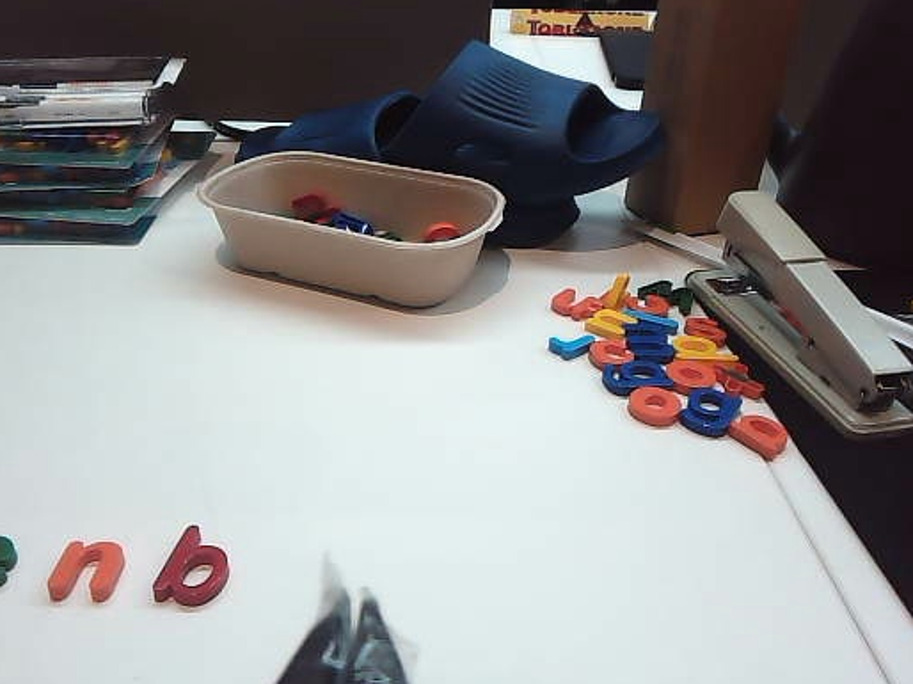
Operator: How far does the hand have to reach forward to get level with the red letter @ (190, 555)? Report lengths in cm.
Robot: approx. 14.3 cm
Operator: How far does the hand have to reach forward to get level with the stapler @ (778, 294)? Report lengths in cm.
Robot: approx. 30.5 cm
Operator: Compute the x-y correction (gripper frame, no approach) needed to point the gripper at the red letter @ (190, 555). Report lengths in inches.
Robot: 3.2 in left; 6.1 in down
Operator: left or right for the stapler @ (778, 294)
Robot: right
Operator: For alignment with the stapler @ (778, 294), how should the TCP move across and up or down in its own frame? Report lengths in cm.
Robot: 18.6 cm right; 13.4 cm down
